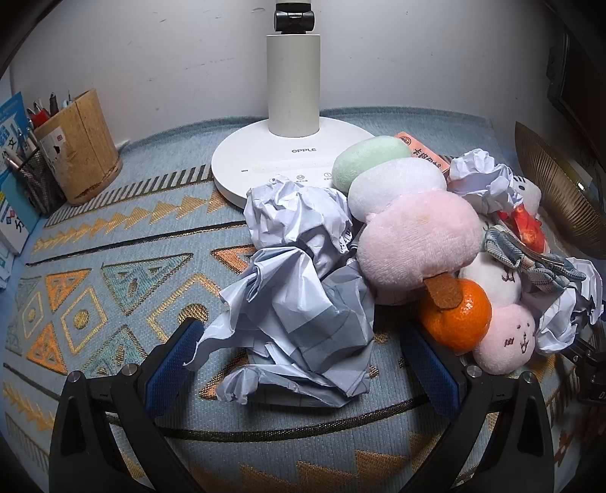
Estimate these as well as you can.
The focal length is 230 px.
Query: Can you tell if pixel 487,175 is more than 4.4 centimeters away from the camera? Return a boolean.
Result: True
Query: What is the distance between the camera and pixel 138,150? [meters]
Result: Approximately 0.237 meters
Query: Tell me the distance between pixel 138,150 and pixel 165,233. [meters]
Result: Approximately 0.191 meters
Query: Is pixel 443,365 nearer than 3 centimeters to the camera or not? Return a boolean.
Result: False
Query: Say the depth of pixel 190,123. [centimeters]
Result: Approximately 23.7 centimeters
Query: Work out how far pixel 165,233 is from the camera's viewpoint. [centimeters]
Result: Approximately 15.4 centimeters
